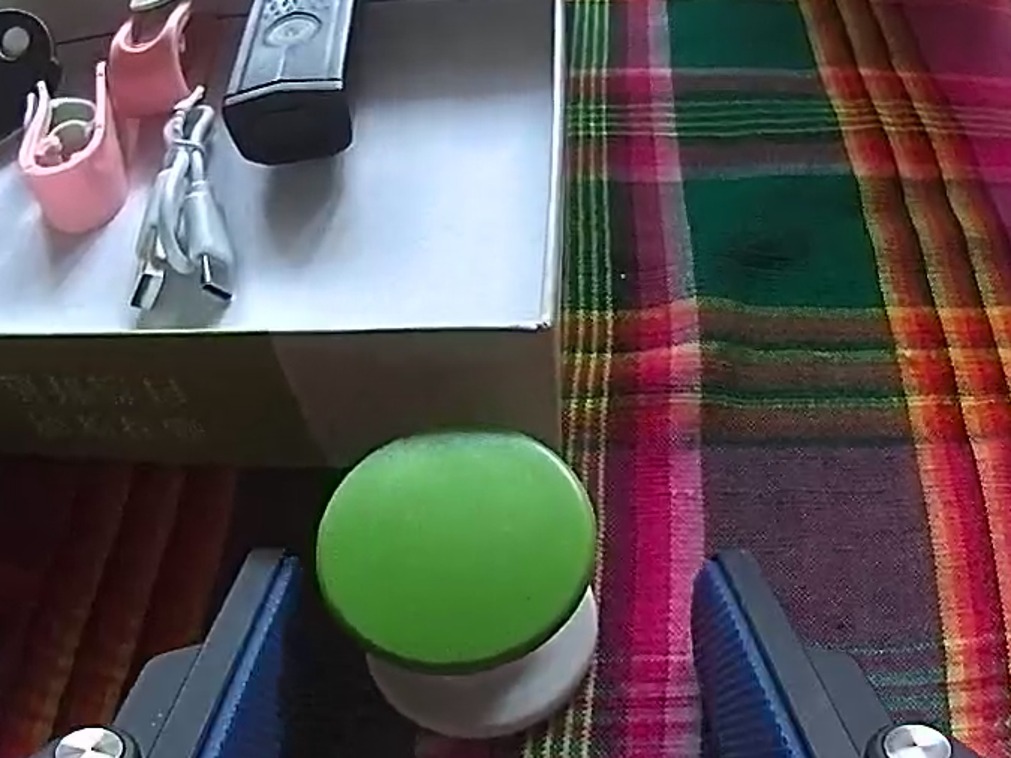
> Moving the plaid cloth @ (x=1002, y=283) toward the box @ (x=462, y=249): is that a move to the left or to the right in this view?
Left
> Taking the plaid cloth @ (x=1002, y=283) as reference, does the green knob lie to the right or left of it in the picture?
Left
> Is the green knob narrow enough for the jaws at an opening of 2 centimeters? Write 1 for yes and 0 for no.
0
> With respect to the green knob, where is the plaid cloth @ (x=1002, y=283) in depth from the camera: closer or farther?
Farther
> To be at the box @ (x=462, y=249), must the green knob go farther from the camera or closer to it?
Farther
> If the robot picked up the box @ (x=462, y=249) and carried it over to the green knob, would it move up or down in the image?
Down
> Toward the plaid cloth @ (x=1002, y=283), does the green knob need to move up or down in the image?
Up
